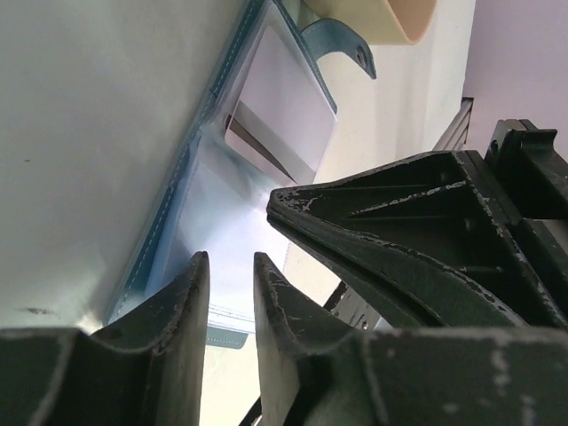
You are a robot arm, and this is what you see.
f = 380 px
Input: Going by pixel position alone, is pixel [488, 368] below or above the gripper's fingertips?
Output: below
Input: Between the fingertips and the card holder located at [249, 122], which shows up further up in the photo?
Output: the card holder located at [249, 122]
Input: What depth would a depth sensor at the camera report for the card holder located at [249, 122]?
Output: 16.3 centimeters
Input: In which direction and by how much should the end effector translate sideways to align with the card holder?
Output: right by 0.8 centimeters
